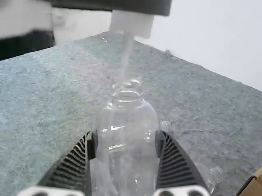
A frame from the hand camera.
Along the viewing direction, how far away is the spot at pixel [39, 135] (cm)? Just the number. 28.9
The spot at pixel [5, 178] is how far from the camera (cm)? Just the number. 23.8
Looking at this photo, what's the depth of the spot at pixel [116, 46] (cm)? Just the number. 55.4
